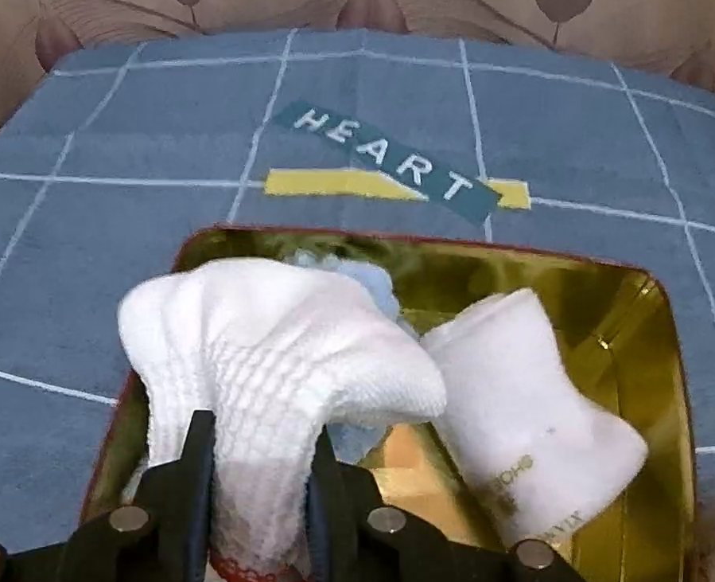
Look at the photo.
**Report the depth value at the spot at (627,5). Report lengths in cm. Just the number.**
28.5

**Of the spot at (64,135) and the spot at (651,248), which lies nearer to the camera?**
spot at (651,248)

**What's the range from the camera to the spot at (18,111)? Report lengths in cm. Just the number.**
28.1

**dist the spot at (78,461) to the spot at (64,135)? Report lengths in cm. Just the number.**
21.7

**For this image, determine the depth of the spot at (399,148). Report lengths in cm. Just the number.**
25.4

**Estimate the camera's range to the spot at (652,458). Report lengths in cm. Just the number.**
13.8

